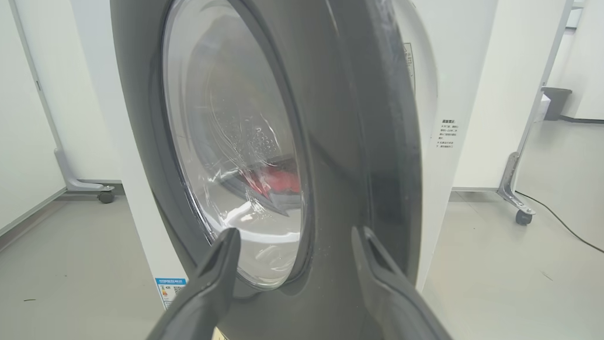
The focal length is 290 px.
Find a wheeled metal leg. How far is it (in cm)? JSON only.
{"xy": [523, 217], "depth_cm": 99.3}
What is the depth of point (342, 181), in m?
0.13
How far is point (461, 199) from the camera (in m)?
1.18
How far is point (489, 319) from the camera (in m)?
0.64
